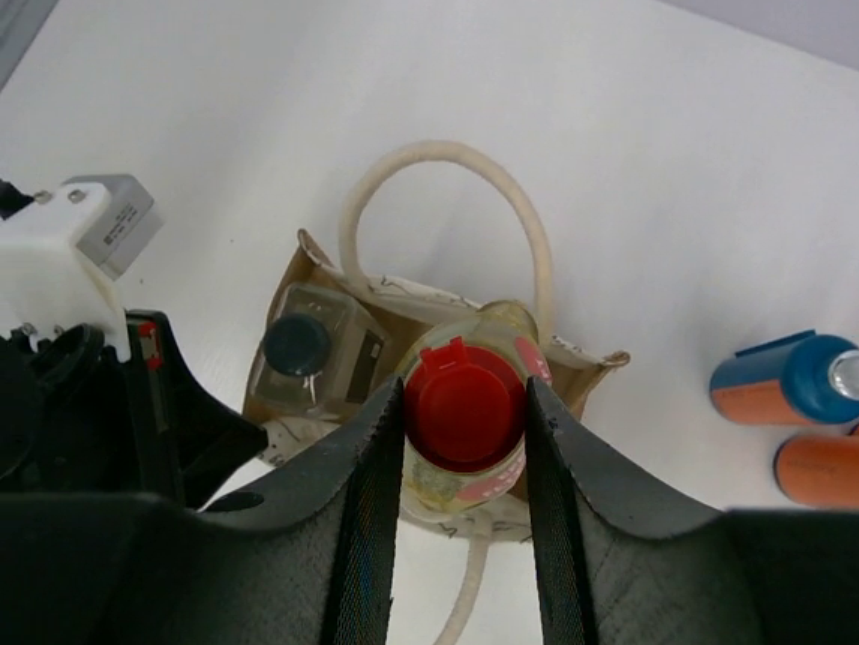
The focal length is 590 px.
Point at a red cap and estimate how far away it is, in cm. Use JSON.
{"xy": [465, 395], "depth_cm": 12.7}
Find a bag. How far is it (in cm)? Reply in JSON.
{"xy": [417, 302], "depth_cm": 38.9}
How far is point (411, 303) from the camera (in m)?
0.395
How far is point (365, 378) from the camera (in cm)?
41.2
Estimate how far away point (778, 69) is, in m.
0.545
